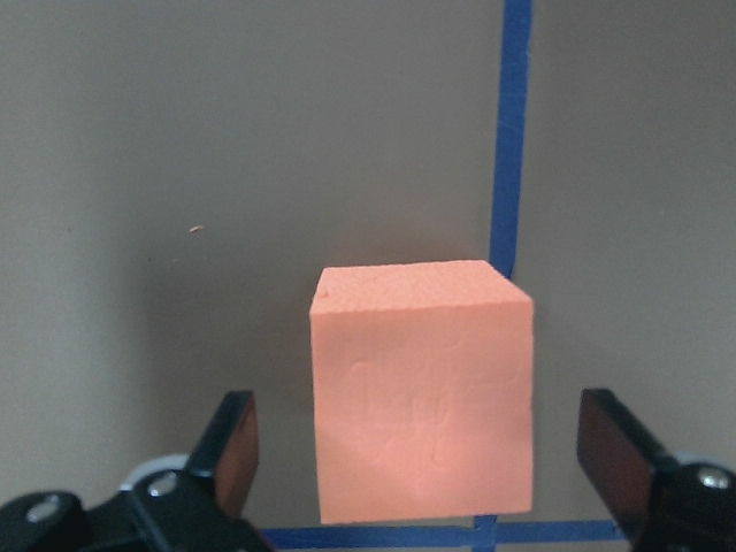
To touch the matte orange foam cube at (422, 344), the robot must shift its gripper 0 inches right, 1 inch up and 1 inch back.
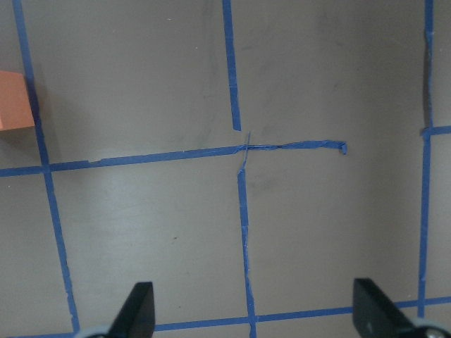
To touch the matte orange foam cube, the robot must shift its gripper 10 inches left, 4 inches up and 8 inches forward.
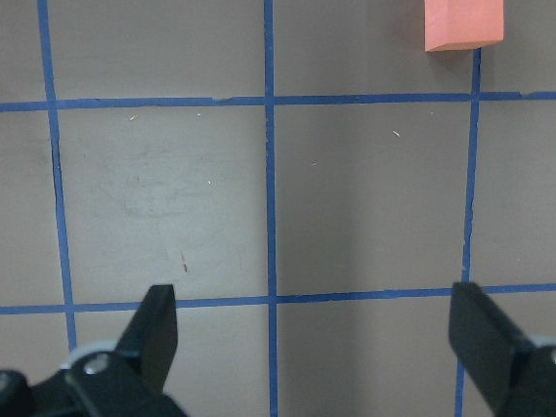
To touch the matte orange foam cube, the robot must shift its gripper 6 inches right, 6 inches up and 13 inches forward.
